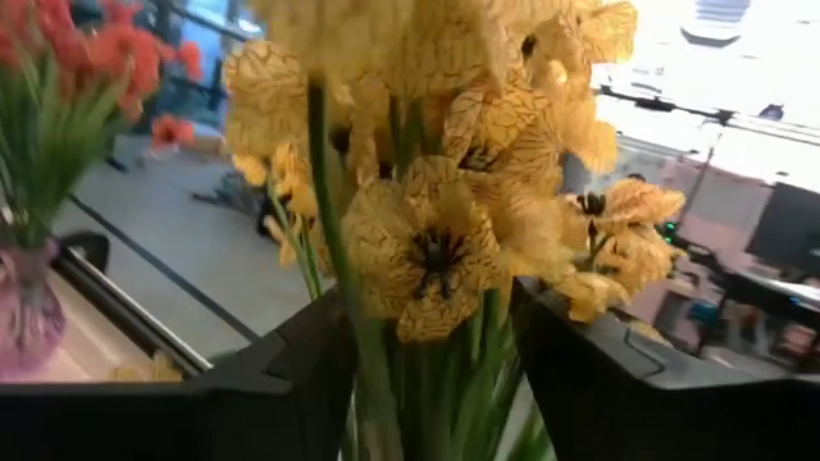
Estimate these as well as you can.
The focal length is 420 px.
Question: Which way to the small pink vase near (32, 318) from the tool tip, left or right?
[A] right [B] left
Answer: B

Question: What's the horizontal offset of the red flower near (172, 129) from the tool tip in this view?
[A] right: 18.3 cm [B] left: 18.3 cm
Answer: B

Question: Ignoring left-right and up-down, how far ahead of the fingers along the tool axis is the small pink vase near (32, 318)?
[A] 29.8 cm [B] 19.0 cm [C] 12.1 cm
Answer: B

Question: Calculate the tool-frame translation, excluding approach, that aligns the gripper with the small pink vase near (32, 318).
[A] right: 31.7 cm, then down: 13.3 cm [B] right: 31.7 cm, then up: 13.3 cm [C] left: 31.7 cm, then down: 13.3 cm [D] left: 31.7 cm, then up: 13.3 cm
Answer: C

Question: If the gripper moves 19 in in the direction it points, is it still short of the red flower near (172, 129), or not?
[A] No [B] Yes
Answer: A

